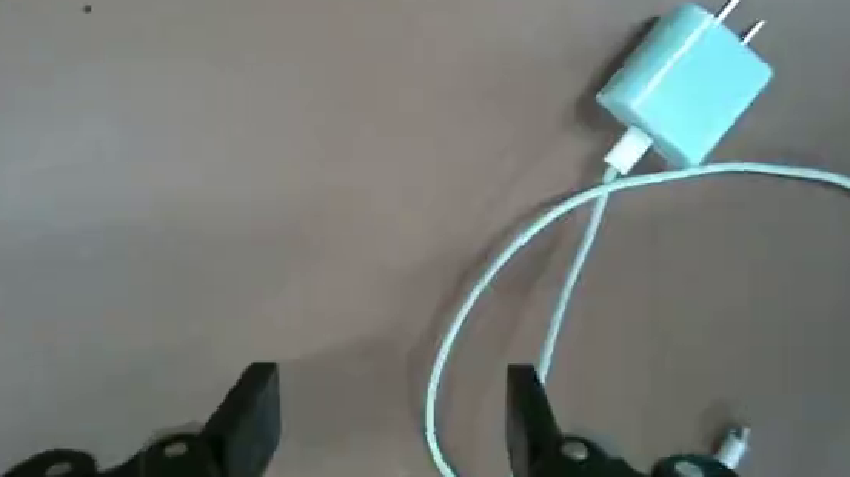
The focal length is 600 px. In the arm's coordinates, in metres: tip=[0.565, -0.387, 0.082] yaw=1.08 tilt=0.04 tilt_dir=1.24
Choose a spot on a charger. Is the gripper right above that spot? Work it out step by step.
Charger: at (692, 77)
Going straight down, the gripper lands at: (401, 295)
Offset right in the picture ≈ 0.101 m
Offset up in the picture ≈ 0.083 m
Picture right, in the arm's axes = (cos(yaw), sin(yaw)) = (cos(1.08), sin(1.08)) = (0.471, 0.882)
Picture up, in the arm's axes = (-sin(yaw), cos(yaw)) = (-0.882, 0.471)
Move = offset right · picture right + offset up · picture up = 0.101 · (0.471, 0.882) + 0.083 · (-0.882, 0.471) = (-0.026, 0.128) m
Goal = tip + move = (0.565, -0.387) + (-0.026, 0.128) = (0.539, -0.259) m
Length of the move = √((-0.026)² + 0.128²) = 0.131 m
Lined up (within 0.02 m)? 0.131 ≥ 0.02, so no
